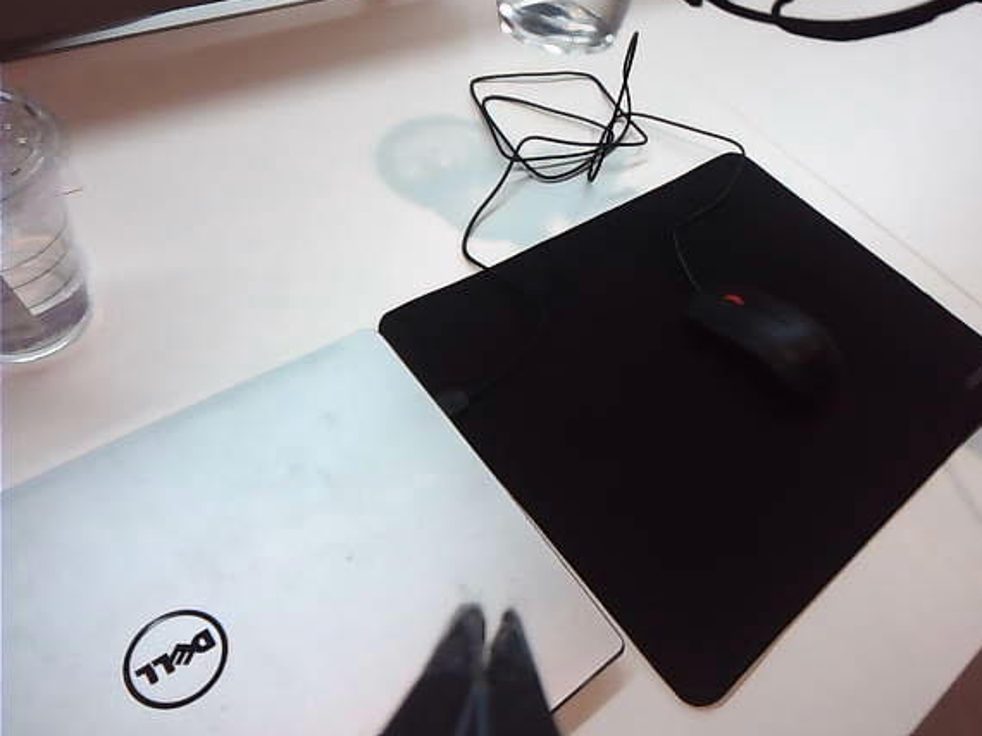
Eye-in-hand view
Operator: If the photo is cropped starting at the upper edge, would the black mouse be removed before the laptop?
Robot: Yes
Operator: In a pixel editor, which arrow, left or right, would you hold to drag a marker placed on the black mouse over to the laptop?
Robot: Left
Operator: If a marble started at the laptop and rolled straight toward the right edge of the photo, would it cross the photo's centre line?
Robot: Yes
